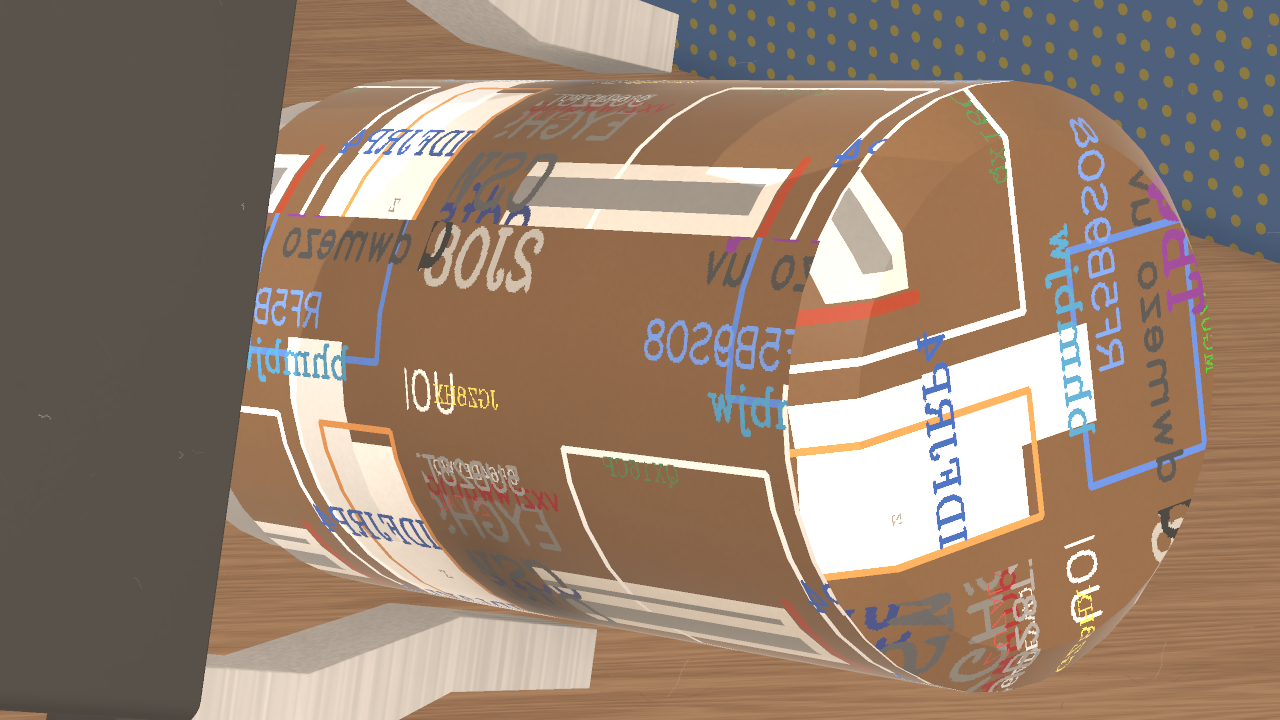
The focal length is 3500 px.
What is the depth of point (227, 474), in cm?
42.2
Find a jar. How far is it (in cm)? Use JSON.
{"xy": [732, 363], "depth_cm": 42.8}
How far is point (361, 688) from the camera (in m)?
0.458
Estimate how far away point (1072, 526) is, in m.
0.446
